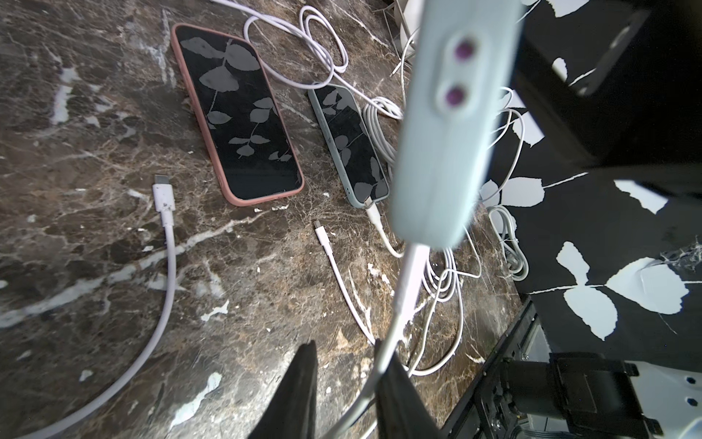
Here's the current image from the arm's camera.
The camera sees the pink-cased phone at column 239, row 117 at a depth of 210 mm.
The object referred to as the pink-cased phone at column 239, row 117 is roughly 159 mm long.
At full length, the grey-cased phone at column 350, row 144 measures close to 146 mm.
